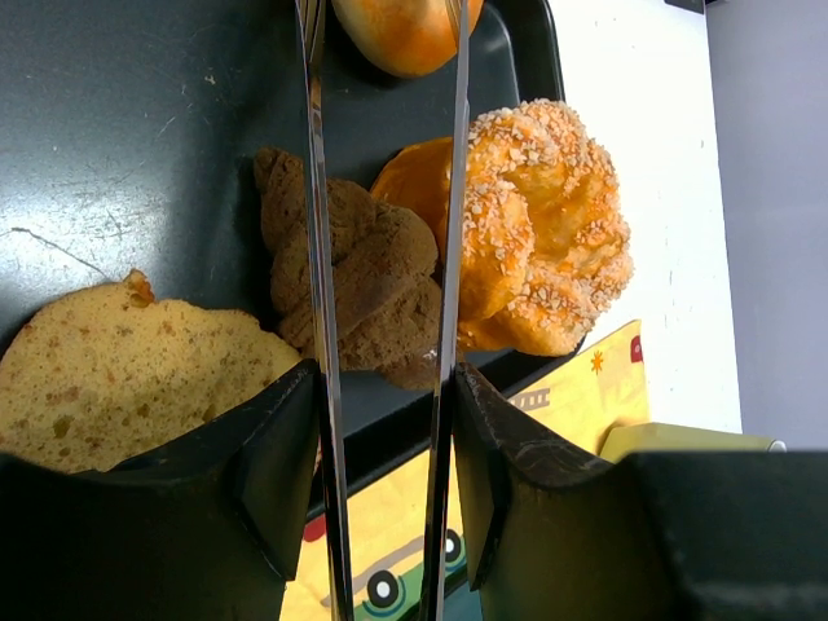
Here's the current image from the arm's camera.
1. Which direction, right or left, takes the gripper closer to the tan slice seen at 124,375?
(a) left
(b) right
(a)
2. In terms of distance from the camera, is the tan slice seen at 124,375 closer or farther than the large seeded orange pastry seen at 550,241?
(a) closer
(b) farther
(a)
3. Which way, left or right, should the bread seen at 404,29 be dragged across the image to reach the large seeded orange pastry seen at 550,241?
(a) right
(b) left
(a)
4. Should the large seeded orange pastry seen at 550,241 go down or up in the frame in order to reach the bread seen at 404,29?
(a) down
(b) up
(b)
5. Which vertical direction in the image is the bread seen at 404,29 from the tan slice seen at 124,375? Choose up or down.
(a) up
(b) down
(a)
